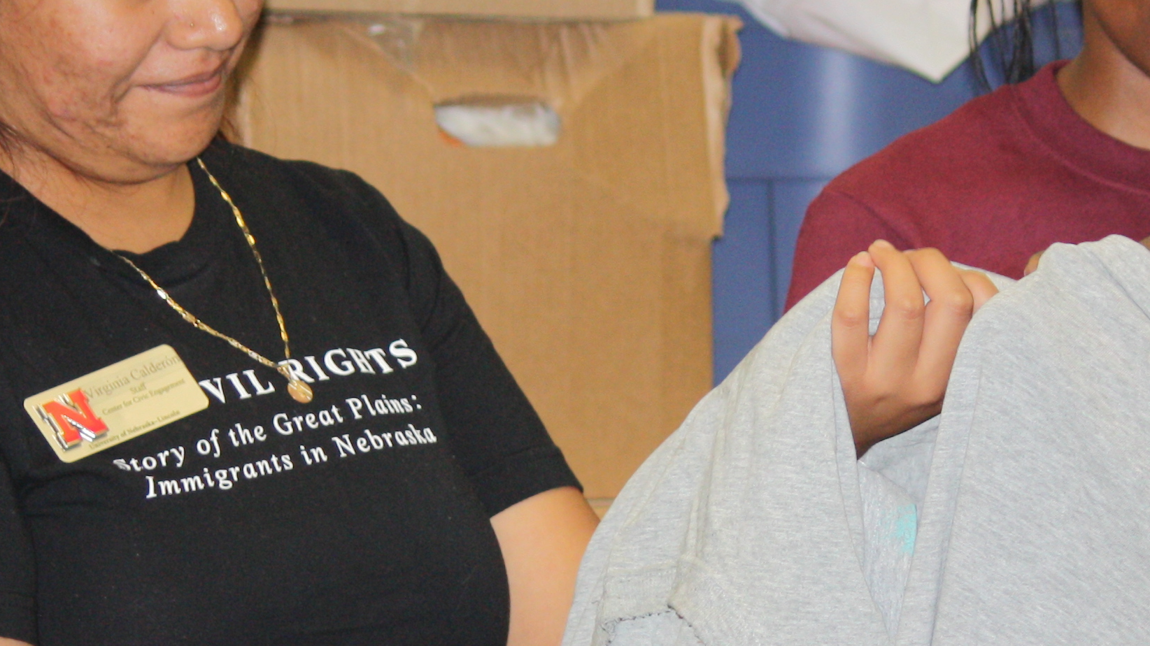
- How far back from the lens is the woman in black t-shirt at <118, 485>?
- Estimated at 2.10m.
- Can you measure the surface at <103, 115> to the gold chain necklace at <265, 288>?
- Estimated: 0.13m.
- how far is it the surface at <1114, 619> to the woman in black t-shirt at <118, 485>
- I get 0.52m.
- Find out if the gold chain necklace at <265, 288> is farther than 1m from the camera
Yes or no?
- yes
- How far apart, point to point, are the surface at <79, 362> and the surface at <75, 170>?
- Looks like 0.12m.
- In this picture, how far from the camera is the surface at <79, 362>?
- Depth: 2.12m.
